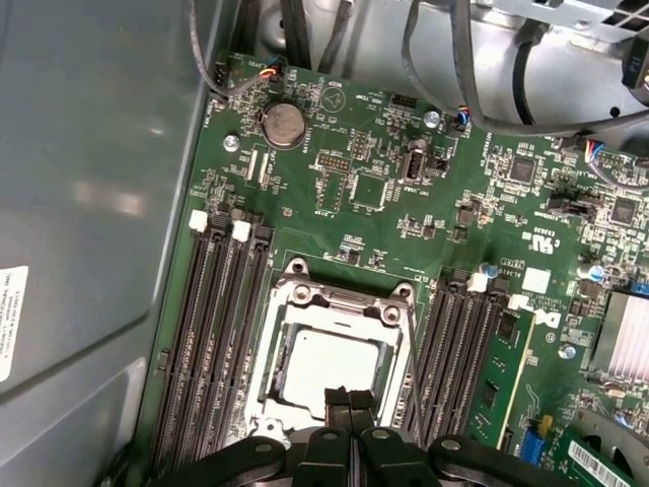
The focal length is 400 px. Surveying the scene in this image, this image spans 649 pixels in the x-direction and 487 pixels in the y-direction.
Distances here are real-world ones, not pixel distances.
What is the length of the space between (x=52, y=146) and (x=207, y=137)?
10.5 centimetres

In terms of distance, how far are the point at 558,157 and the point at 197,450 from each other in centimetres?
24.1

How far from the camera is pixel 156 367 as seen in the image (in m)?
0.205

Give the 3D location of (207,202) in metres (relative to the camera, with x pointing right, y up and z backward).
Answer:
(-0.059, 0.023, -0.201)

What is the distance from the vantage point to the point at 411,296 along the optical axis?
0.205 meters

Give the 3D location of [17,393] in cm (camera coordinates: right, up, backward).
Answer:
(-8.4, -3.9, -10.8)

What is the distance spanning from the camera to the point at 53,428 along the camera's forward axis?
5.44 inches

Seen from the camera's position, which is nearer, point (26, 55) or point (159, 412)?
point (26, 55)

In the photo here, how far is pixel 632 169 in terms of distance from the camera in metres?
0.206

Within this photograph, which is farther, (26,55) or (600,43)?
(600,43)

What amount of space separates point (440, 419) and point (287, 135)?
0.165m

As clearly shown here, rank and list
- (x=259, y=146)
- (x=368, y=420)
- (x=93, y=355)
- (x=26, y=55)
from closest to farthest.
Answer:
(x=26, y=55) < (x=368, y=420) < (x=93, y=355) < (x=259, y=146)

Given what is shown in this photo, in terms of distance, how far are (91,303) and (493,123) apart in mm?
187

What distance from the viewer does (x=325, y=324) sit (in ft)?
0.654

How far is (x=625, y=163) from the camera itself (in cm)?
20.6

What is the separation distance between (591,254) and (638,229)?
0.028 meters

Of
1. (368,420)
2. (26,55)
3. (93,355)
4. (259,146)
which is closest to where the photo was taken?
(26,55)

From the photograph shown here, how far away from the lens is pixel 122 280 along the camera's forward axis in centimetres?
15.8

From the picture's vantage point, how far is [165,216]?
189 millimetres

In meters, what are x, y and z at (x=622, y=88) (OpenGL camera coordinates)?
(0.162, 0.087, -0.216)

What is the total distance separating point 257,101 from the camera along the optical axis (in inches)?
7.82

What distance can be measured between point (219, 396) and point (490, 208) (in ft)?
0.558

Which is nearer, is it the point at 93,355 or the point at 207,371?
the point at 93,355
